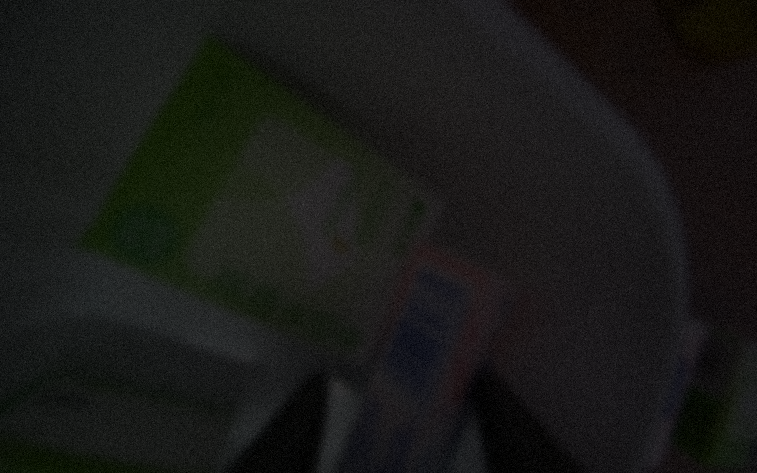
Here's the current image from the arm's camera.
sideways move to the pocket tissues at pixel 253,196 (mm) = left 42
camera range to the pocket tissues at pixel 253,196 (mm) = 72
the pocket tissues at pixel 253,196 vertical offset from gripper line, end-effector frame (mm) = up 65
